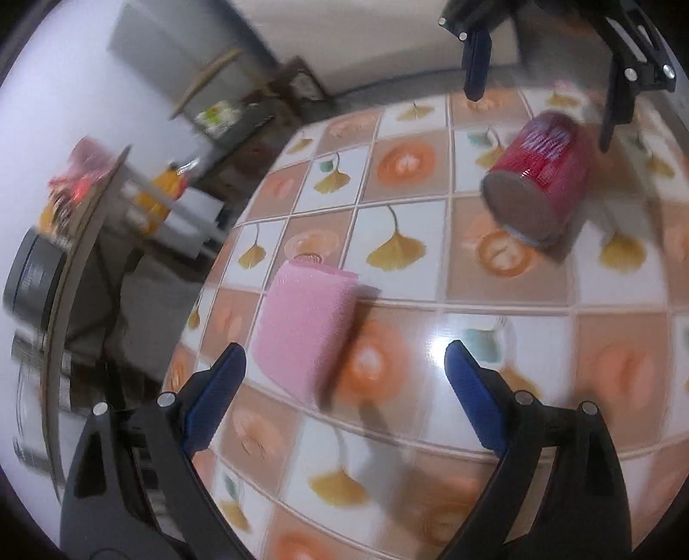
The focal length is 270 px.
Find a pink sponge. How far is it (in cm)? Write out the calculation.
Location: (307, 312)
Edge pixels: (280, 386), (325, 265)
Span in the image = sqrt((325 - 280)**2 + (386 - 265)**2) = 129 px
Actual span ~ 10.3 cm
Distance from the camera = focal length * actual span / span in the image = 270 * 10.3 / 129 = 21.6 cm
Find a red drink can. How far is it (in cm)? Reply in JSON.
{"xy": [532, 191], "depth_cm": 11.7}
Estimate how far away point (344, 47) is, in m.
1.10
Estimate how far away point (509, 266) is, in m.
0.16
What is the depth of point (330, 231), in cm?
26.7
